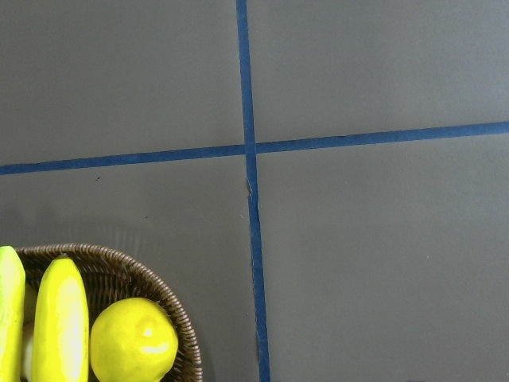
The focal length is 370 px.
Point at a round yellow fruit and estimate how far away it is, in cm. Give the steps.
Position in the image: (134, 343)
Edges: (90, 339), (177, 339)
Apparent span = 177 − 90 = 87 px
True span ≈ 7.0 cm
Distance from the camera = focal length × true span ÷ apparent span = 370 × 7.0 ÷ 87 = 29.8 cm
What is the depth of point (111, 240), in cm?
37.4
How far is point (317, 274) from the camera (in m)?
0.351
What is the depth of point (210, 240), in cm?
36.3
